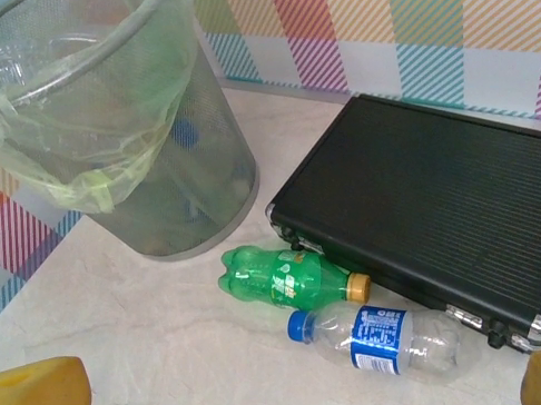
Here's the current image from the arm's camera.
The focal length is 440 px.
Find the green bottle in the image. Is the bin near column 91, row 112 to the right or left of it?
left
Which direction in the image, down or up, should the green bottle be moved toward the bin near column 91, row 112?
up
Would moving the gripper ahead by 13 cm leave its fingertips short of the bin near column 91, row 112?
yes
